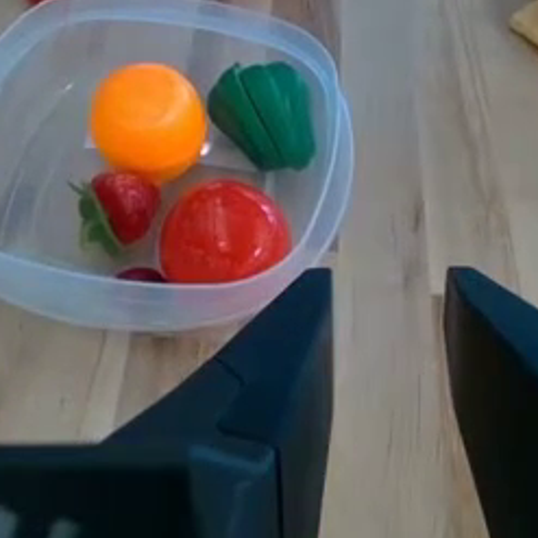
Were the green pepper at <258, 99> swapped with the orange ball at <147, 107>, would the green pepper at <258, 99> move toward the left side of the frame?
Answer: Yes.
Which is nearer the right edge of the frame, the green pepper at <258, 99> or the orange ball?
Answer: The green pepper.
Swinging the camera right or left would put the strawberry at <116, 205> closer to the centre of view. Which is it?
Answer: Left.
Starting a slow downward pan at the top of the picture, which would a viewer see before the other: the green pepper at <258, 99> or the strawberry at <116, 205>?
Answer: The green pepper.
